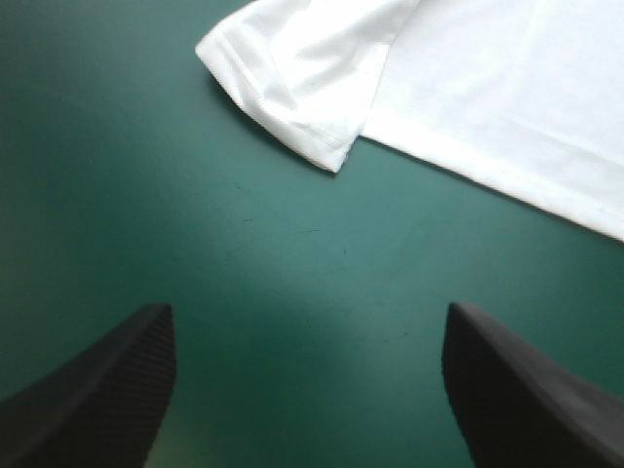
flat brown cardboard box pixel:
Not found
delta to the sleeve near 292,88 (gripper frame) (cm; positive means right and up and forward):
-1.0, 3.4, 22.7
